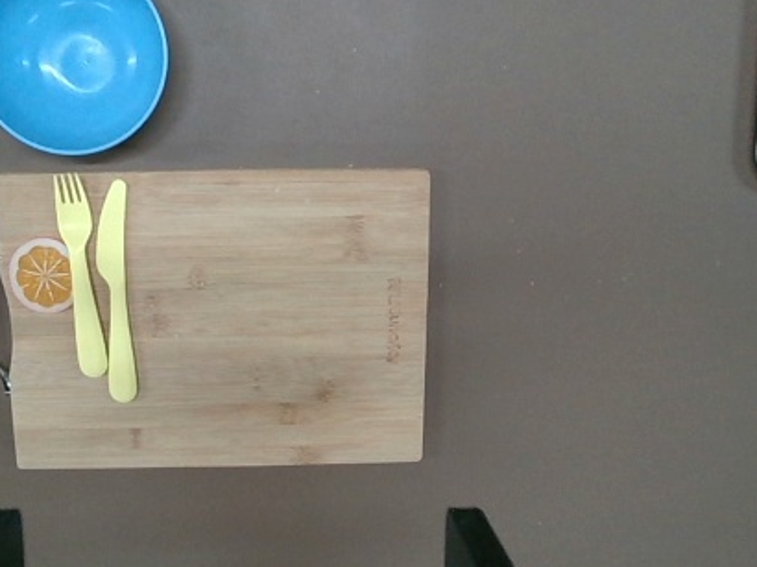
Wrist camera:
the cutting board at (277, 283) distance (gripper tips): 39.1 cm
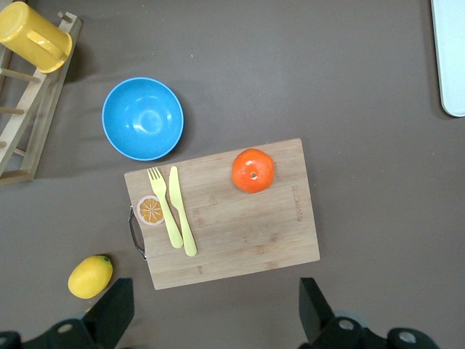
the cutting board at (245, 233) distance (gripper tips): 37.1 cm
